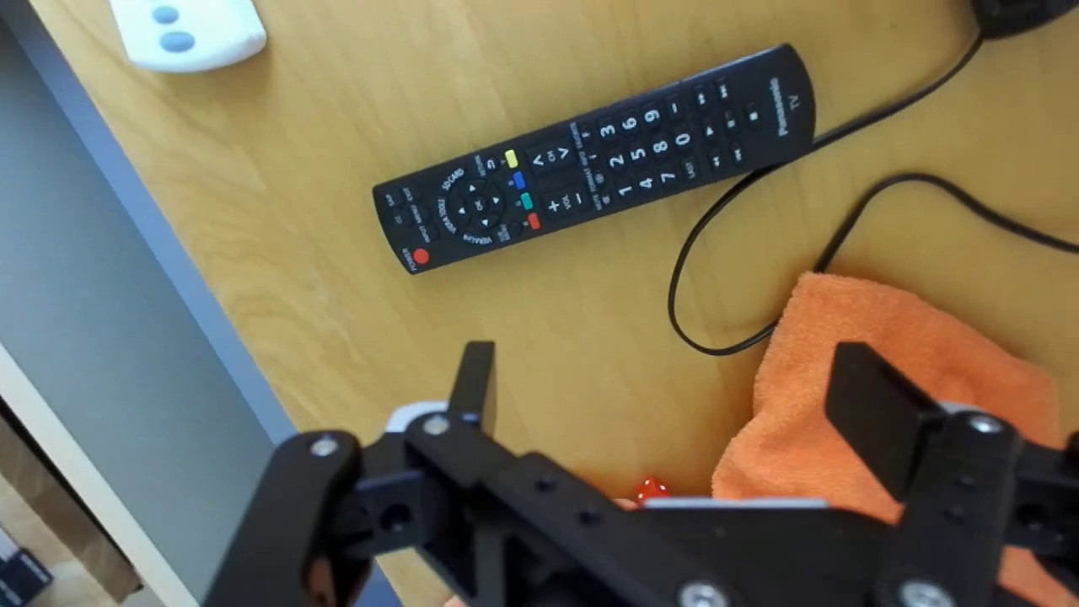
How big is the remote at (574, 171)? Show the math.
Actual size ≈ 21.2 cm
Endpoints: (385, 233), (812, 94)
Size in the image = √((812 − 385)² + (233 − 94)²) = 449 px
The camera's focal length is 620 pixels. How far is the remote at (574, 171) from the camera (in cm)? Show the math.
Distance from the camera = focal length × actual size / size in the image = 620 × 21.2 / 449 = 29.3 cm
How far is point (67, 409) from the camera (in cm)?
49.6
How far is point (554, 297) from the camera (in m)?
0.350
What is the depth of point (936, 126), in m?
0.296
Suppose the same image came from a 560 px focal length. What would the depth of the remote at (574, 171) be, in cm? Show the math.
Distance from the camera = focal length × actual size / size in the image = 560 × 21.2 / 449 = 26.4 cm
